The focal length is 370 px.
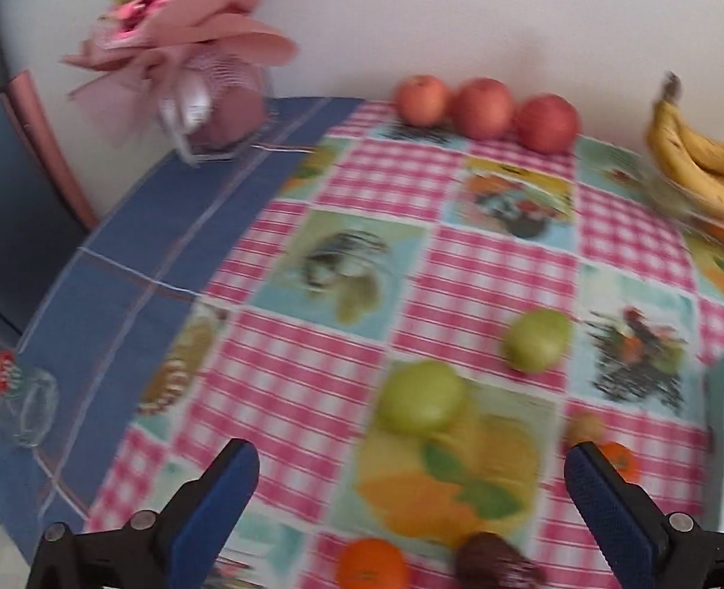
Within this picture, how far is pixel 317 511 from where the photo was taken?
0.185 metres

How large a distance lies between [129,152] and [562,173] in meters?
0.817

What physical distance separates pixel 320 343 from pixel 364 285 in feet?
0.188

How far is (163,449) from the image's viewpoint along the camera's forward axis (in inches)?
8.66

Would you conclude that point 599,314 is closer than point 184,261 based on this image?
Yes

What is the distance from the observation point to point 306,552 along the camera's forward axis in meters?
0.171

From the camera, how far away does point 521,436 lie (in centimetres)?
19.4

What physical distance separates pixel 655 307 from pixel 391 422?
23.1 centimetres

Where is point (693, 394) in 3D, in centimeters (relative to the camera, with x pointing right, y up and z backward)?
(24.2, -6.7, -18.1)

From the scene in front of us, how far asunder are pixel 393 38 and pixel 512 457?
1.665 ft

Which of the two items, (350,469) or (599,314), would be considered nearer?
(350,469)

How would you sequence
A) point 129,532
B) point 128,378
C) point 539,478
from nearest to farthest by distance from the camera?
point 129,532 < point 539,478 < point 128,378

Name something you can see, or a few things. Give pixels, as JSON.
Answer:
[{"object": "glass", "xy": [18, 403]}, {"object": "pink bouquet", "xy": [193, 31]}]

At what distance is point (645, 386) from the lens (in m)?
0.195

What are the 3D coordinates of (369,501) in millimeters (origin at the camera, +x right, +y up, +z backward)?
(2, -117, -186)

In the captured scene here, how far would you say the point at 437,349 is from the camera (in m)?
0.239

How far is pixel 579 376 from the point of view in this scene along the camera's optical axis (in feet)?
0.690

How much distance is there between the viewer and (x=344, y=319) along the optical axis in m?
0.264
